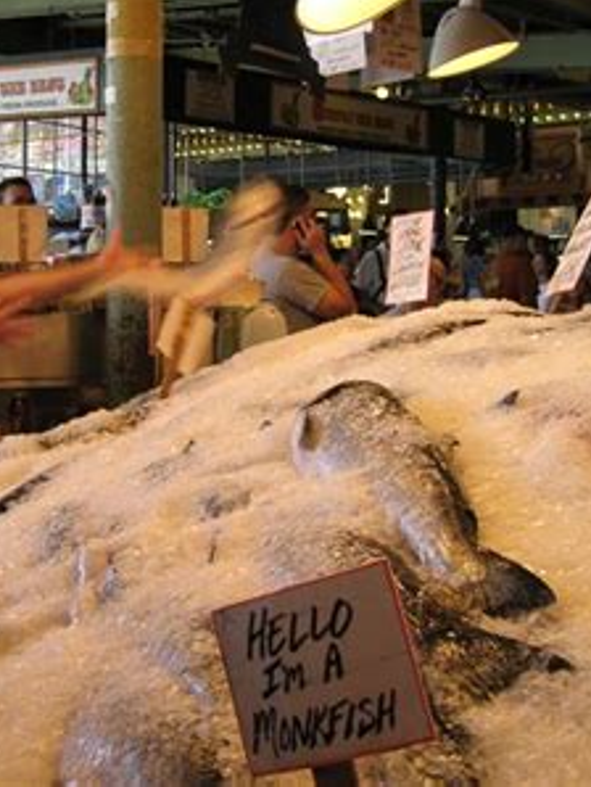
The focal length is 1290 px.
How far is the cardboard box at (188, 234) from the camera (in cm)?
600.4
